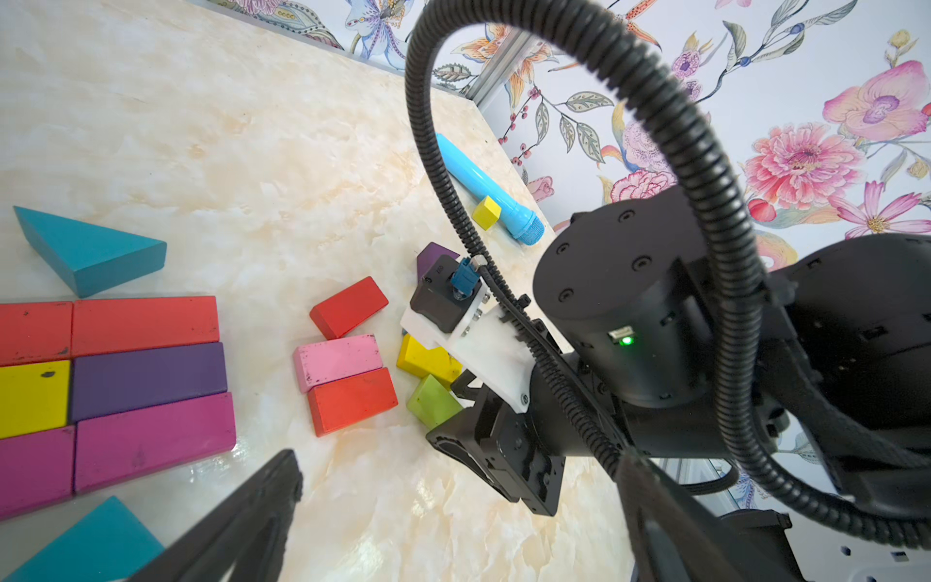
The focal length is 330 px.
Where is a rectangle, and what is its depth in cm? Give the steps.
Location: (134, 443)
Opposite edges: (145, 408), (158, 470)
Size in pixels = √((158 − 145)² + (470 − 408)²) = 63 px
Actual size ≈ 3.0 cm
Distance from the camera = focal length × actual size ÷ size in pixels = 330 × 3.0 ÷ 63 = 15.7 cm
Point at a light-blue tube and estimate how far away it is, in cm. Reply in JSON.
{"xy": [525, 227], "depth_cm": 50.1}
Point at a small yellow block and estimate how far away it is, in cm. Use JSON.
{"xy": [418, 360], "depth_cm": 28.7}
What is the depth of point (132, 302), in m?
0.183
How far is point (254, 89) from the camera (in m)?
0.334
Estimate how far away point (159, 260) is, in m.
0.204
